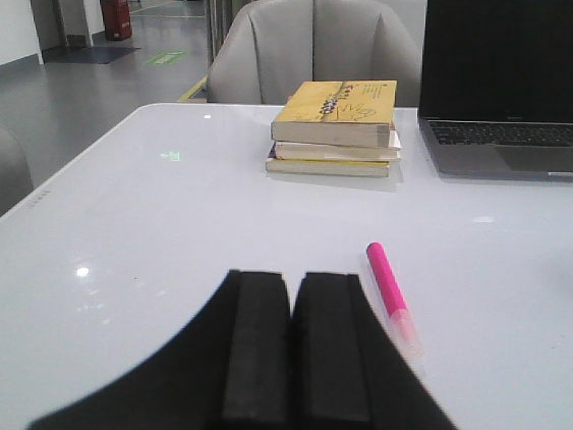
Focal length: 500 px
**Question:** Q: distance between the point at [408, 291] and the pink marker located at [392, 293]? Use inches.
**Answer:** 1.3in

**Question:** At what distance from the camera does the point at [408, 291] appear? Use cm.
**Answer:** 41.3cm

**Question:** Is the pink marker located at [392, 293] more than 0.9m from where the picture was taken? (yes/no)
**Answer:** No

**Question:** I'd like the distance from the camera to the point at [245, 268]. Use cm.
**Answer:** 44.2cm

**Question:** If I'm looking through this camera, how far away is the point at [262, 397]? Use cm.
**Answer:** 7.7cm

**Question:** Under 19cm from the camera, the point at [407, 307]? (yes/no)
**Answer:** No

